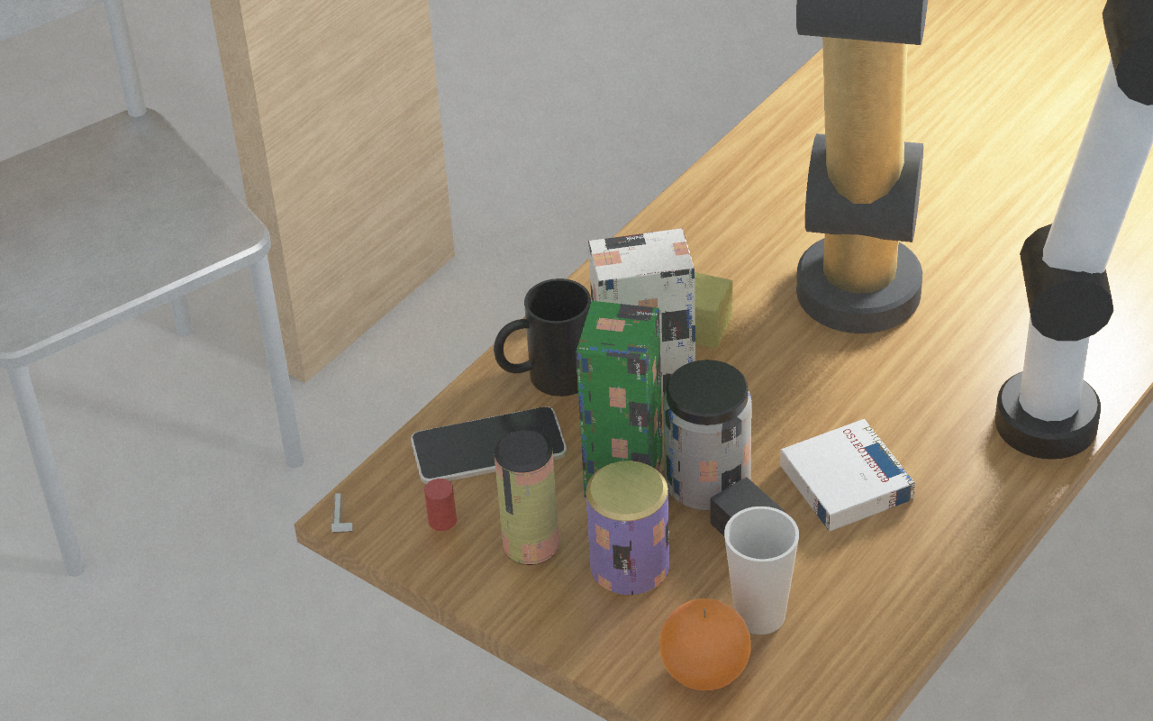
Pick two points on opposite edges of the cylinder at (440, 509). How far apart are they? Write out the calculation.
Physical size ≈ 5.1 cm
Opposite edges: (437, 478), (443, 530)
Apparent size = √((443 − 437)² + (530 − 478)²) = 52 px
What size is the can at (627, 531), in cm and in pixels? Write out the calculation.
Physical size ≈ 12.6 cm
Opposite edges: (626, 461), (629, 595)
Apparent size = √((629 − 626)² + (595 − 461)²) = 134 px
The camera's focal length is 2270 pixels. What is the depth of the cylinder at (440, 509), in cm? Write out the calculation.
Depth = focal length × physical size ÷ apparent size = 2270 × 5.1 ÷ 52 = 222.6 cm
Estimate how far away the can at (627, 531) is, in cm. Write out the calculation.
Depth = focal length × physical size ÷ apparent size = 2270 × 12.6 ÷ 134 = 213.4 cm
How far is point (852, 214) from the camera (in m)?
2.26
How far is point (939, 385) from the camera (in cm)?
228.7
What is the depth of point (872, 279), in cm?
232.8
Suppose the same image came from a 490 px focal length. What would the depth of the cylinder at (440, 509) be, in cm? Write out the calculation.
Depth = focal length × physical size ÷ apparent size = 490 × 5.1 ÷ 52 = 48.1 cm
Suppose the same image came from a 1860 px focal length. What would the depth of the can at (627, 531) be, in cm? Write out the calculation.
Depth = focal length × physical size ÷ apparent size = 1860 × 12.6 ÷ 134 = 174.9 cm
